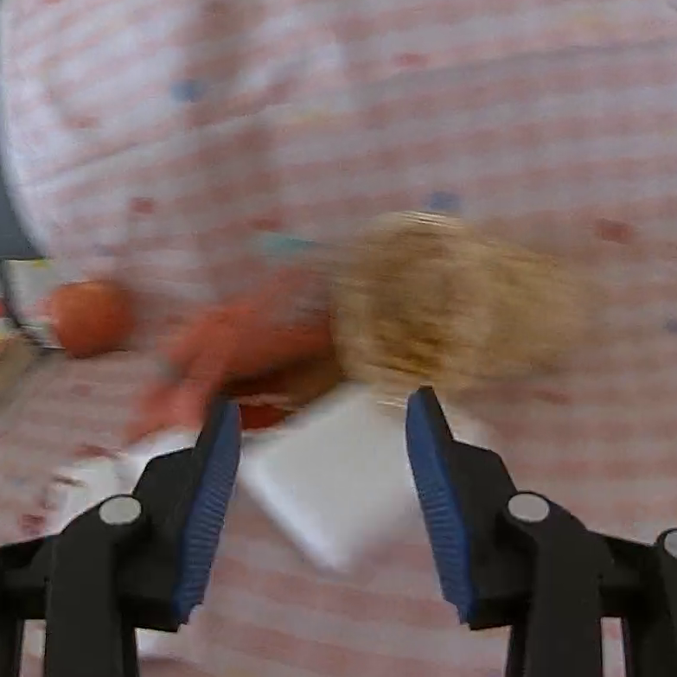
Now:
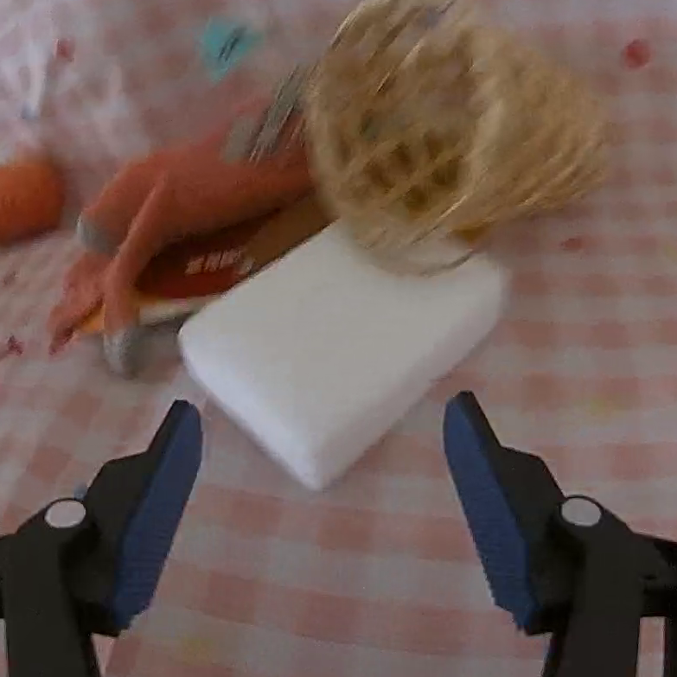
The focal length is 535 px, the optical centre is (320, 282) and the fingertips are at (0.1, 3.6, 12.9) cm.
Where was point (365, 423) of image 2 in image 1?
[374, 524]
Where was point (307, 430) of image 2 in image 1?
[329, 527]
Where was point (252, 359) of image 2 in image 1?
[291, 475]
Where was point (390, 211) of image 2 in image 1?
[396, 378]
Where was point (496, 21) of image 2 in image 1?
[496, 210]
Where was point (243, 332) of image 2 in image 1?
[285, 455]
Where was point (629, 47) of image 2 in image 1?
[610, 225]
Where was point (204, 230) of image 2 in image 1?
[257, 373]
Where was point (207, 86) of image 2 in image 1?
[263, 253]
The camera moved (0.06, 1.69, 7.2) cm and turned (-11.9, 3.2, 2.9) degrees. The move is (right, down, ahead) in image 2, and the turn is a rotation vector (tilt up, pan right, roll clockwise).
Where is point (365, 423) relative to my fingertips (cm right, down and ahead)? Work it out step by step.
Match in image 1: (374, 524)
Lens distortion: too large to triangulate
Depth by eye ≈ 15.2 cm
Right of the camera = (x - centre x) × depth / focal length = (365 - 320) × 15.2 / 535 = 1.3 cm
Down from the camera = (y - centre y) × depth / focal length = (423 - 282) × 15.2 / 535 = 4.0 cm
From the fingertips = (right, down, depth) - fingertips = (1.3, 4.0, 15.2) - (0.1, 3.6, 12.9) = (1.2, 0.4, 2.3) cm
Between the fingers? no
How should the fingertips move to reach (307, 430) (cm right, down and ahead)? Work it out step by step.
Match in image 1: (329, 527)
Lens distortion: too large to triangulate
Depth by eye ≈ 14.2 cm
Right of the camera = (x - centre x) × depth / focal length = (307 - 320) × 14.2 / 535 = -0.3 cm
Down from the camera = (y - centre y) × depth / focal length = (430 - 282) × 14.2 / 535 = 3.9 cm
From the fingertips = (right, down, depth) - fingertips = (-0.3, 3.9, 14.2) - (0.1, 3.6, 12.9) = (-0.4, 0.3, 1.3) cm
Between the fingers? maybe
